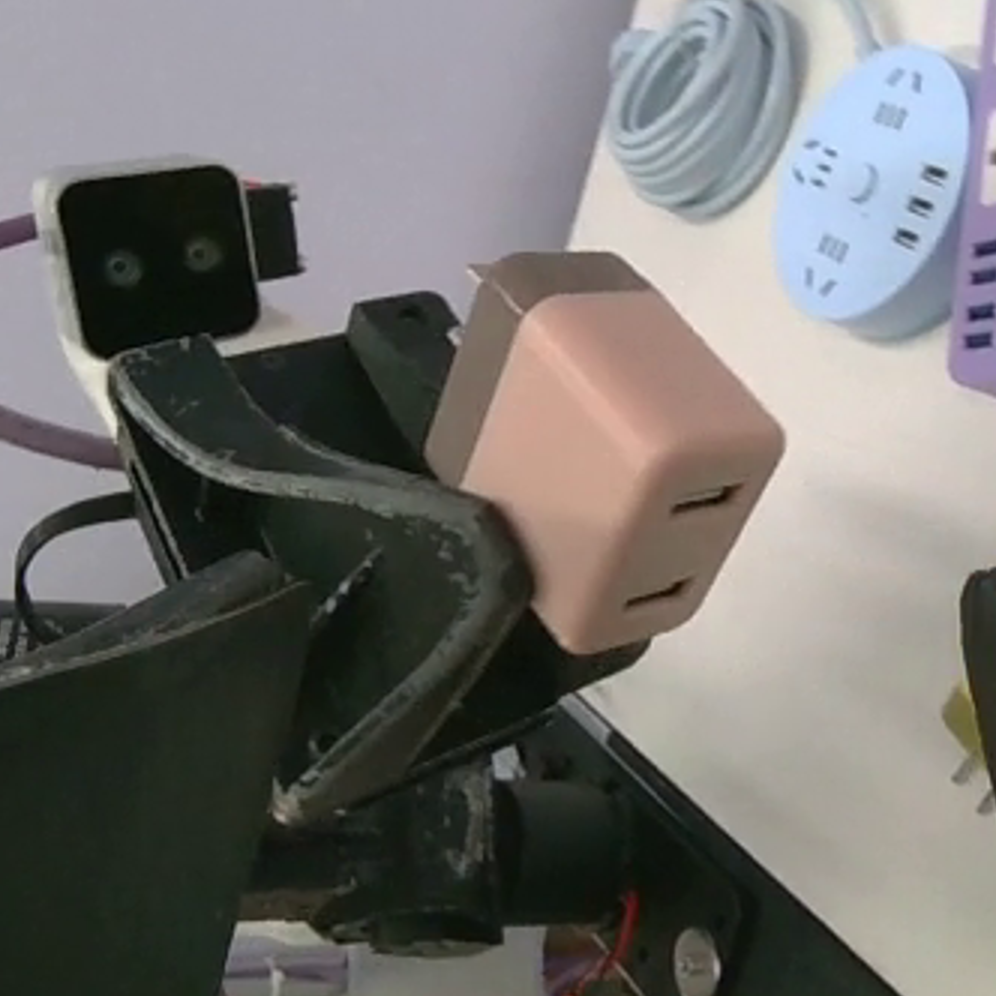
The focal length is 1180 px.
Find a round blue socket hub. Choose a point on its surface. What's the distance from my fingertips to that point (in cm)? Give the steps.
Where the fingertips would meet: pixel (629, 591), depth ≈ 14.9 cm
Round blue socket hub: pixel (874, 175), depth ≈ 44.0 cm
Ahead = object depth - fingertip depth = 44.0 - 14.9 = 29.1 cm
Right of the fingertips ≈ 8.7 cm
Down from the fingertips ≈ -11.9 cm
Total distance = sqrt(ahead^2 + right^2 + down^2) = sqrt(29.1^2 + 8.7^2 + (-11.9)^2) = 32.6 cm
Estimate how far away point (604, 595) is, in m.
0.158
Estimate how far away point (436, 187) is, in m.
0.727
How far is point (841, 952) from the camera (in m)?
0.417
